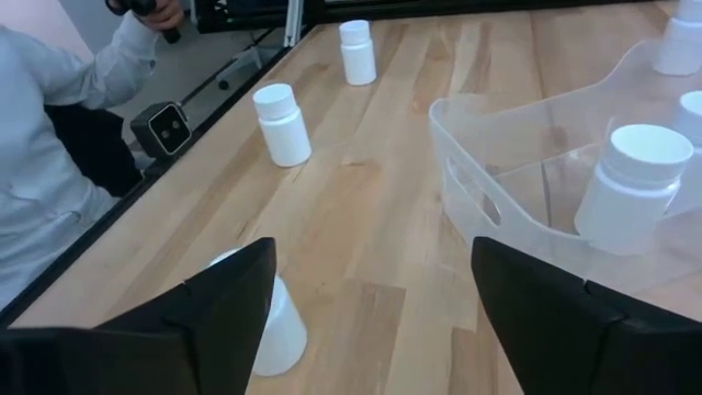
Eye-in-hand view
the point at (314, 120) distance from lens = 16 in
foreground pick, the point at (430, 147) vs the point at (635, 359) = the point at (635, 359)
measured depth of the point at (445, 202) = 11 in
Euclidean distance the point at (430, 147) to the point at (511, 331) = 11 in
